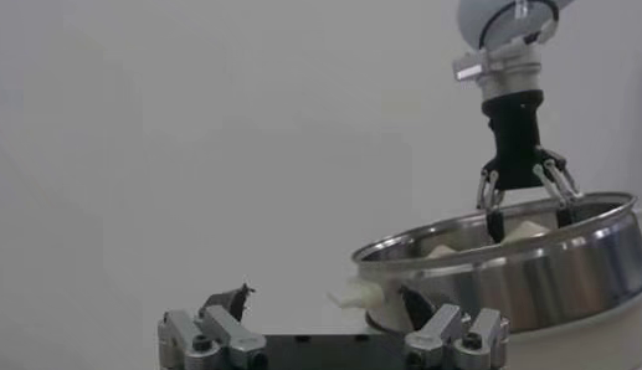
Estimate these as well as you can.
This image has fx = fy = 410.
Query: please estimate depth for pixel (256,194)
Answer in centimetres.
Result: Close to 71.5 centimetres.
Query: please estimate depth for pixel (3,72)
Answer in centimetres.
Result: Close to 63.0 centimetres.
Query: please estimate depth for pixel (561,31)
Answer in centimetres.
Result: Close to 91.6 centimetres.
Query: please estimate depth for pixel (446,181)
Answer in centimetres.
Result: Close to 81.1 centimetres.
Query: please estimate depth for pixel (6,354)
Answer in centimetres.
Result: Close to 59.7 centimetres.
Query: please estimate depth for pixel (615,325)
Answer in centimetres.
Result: Close to 31.0 centimetres.
